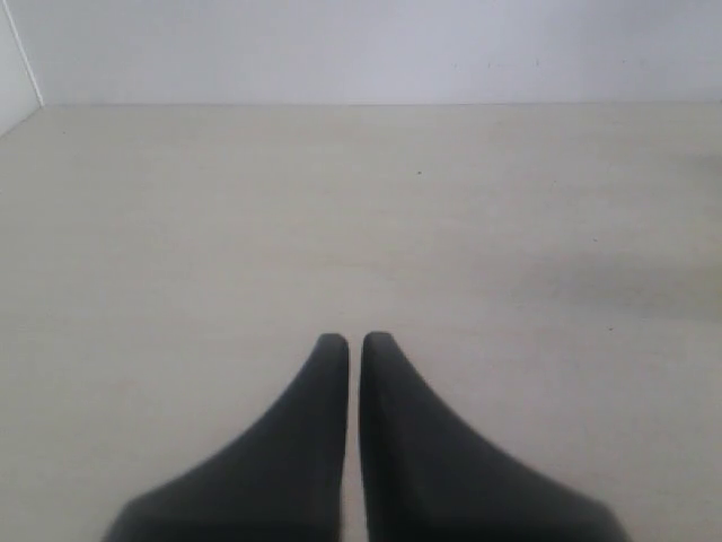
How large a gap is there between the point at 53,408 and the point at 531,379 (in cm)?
28.1

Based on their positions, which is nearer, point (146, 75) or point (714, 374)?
point (714, 374)

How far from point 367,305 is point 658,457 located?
0.627ft

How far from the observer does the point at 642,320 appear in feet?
1.206

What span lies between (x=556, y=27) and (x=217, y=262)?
17.70 inches

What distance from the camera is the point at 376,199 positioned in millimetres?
504

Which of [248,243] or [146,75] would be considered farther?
[146,75]

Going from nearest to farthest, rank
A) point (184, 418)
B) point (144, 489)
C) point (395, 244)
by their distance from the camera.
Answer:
point (144, 489) < point (184, 418) < point (395, 244)

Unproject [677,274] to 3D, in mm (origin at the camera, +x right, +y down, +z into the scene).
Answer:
(229, 21, 403)

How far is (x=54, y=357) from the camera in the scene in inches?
14.20

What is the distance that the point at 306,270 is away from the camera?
1.387 ft

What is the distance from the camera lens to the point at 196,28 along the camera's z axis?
2.096 feet

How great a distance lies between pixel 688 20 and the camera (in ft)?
1.965

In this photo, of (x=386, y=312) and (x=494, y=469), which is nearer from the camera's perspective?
(x=494, y=469)

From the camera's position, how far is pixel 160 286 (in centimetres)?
41.4

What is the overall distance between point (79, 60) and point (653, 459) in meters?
0.703

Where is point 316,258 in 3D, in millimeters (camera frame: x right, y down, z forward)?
(-33, 9, 436)

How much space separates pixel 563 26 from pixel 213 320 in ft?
1.612

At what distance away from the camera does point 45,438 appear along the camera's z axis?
311mm

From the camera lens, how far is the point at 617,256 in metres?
0.423

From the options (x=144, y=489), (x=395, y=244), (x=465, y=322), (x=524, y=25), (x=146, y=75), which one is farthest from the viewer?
(x=146, y=75)

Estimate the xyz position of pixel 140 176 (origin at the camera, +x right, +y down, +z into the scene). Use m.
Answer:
(-0.216, -0.069, 0.554)

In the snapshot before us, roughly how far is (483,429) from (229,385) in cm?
15.0
